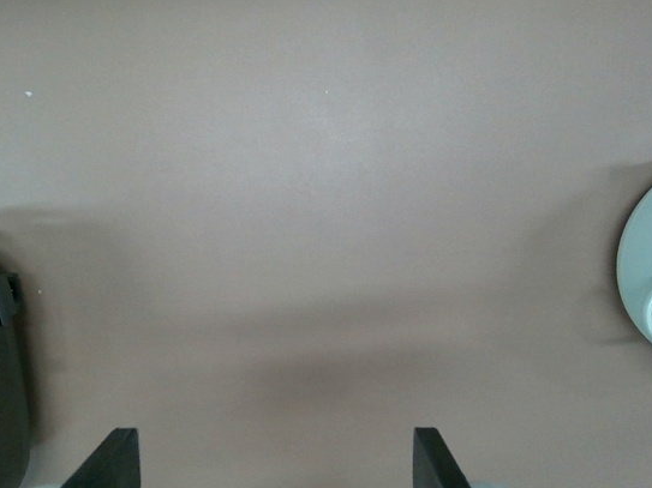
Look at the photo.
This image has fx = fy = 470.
Q1. Determine whether pixel (x=58, y=447) is located at a distance greater than 10 in from the camera. (yes/no)
A1. yes

Q2. In this picture, how far from the camera is pixel (x=283, y=203)? Report lengths in inches. Number only.
A2. 22.1

Q3. In the actual world, pixel (x=264, y=200) is how far from pixel (x=7, y=233)? Report lengths in inches. Number only.
A3. 13.0

Q4. Depth to pixel (x=287, y=476), please. Report lengths in inches. Number only.
A4. 23.3

Q5. distance camera pixel (x=264, y=200)
Report lengths in inches. Number only.
A5. 22.1

Q6. Estimate the distance from the camera to pixel (x=7, y=233). Report lengths in inches. Number only.
A6. 22.4

